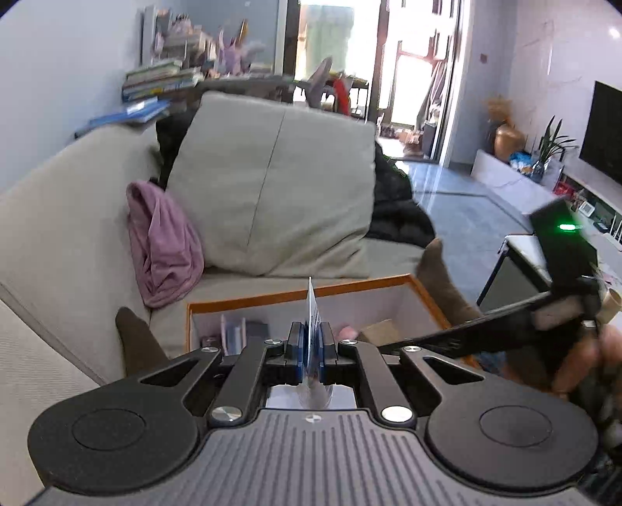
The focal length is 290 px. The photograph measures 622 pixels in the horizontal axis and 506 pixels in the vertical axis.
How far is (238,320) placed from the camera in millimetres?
328

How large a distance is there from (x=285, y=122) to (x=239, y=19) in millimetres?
1685

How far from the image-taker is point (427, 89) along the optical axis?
9.113 feet

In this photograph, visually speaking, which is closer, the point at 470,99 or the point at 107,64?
the point at 107,64

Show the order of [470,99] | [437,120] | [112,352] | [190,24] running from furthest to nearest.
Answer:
[437,120] → [470,99] → [190,24] → [112,352]

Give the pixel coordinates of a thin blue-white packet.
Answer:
(312,311)

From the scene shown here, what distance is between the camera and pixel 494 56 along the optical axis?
1750 millimetres

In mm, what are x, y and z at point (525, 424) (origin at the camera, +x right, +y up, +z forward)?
(49, -38, 46)

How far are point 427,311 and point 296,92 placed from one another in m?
1.112

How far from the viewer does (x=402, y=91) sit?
9.437ft

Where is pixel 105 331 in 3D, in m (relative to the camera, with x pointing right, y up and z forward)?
(-0.283, -0.096, 0.312)

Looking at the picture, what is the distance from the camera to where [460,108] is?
2.095 metres

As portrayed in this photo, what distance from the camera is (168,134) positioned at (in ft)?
1.877

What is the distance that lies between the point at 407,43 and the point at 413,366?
11.629 feet

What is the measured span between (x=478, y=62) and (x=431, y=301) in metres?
2.679

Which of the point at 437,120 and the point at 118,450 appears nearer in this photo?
the point at 118,450

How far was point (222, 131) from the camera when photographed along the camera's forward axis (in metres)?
0.529

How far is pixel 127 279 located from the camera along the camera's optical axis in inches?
15.83
